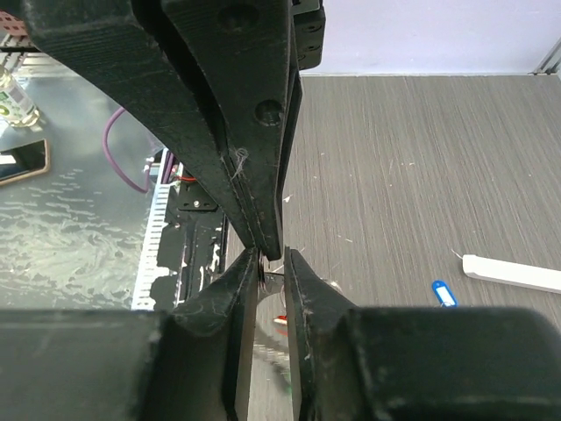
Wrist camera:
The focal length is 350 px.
Input: Give me the depth of pixel (263, 133). (Unit: centimetres)
Output: Approximately 9.9 cm
Input: Estimate how far from the lens pixel (151, 174) is. (Unit: centimetres)
Output: Approximately 63.6 cm
Input: What is the depth value of pixel (341, 248)? (Unit: centimetres)
Output: Approximately 55.9 cm
Input: Pixel (162, 331) and pixel (306, 40): which is further from the camera?
Output: Pixel (306, 40)
Input: How far away does pixel (404, 182) sit from the point where this was shot? (Unit: centimetres)
Output: Approximately 61.9 cm
Input: need distance pixel (162, 331) to pixel (151, 174)
(Unit: centimetres)
Output: Approximately 64.5 cm
Input: Estimate the camera's range to pixel (137, 85). (Unit: centimetres)
Output: Approximately 7.8 cm
Input: How long would a straight line from pixel (263, 133) to pixel (341, 248) be? (Unit: centimetres)
Output: Approximately 47.9 cm
